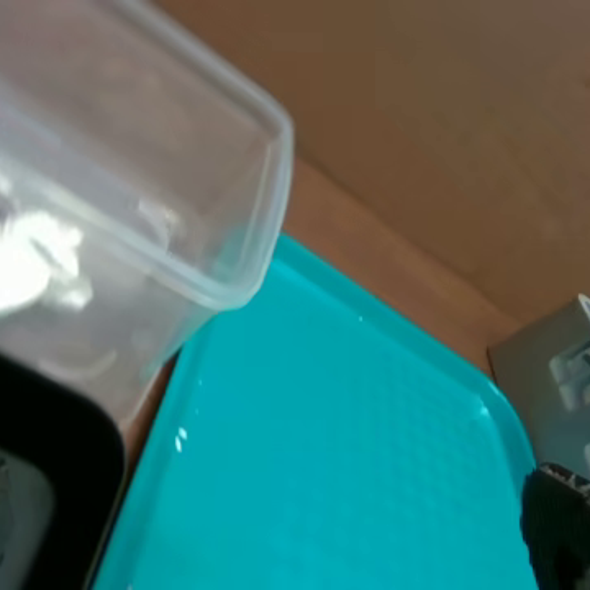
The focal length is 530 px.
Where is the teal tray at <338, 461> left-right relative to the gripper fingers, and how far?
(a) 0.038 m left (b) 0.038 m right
b
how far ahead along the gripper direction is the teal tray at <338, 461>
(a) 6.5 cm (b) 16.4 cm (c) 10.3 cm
b
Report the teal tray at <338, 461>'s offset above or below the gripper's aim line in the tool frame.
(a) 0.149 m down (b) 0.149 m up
a
